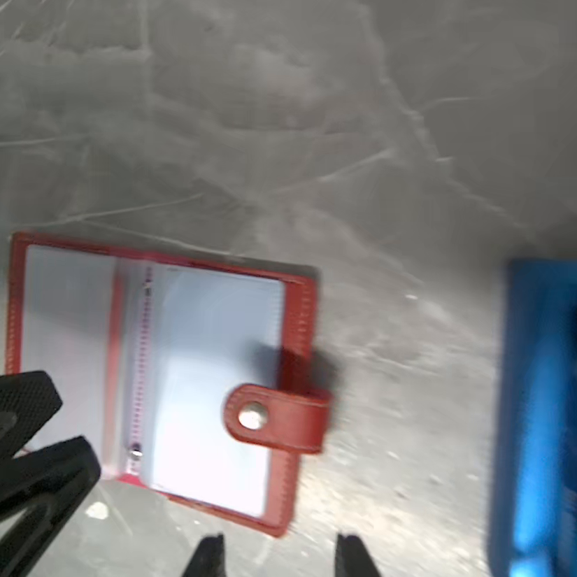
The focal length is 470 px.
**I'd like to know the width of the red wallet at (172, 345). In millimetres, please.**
102 millimetres.

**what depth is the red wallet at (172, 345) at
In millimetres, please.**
207 millimetres.

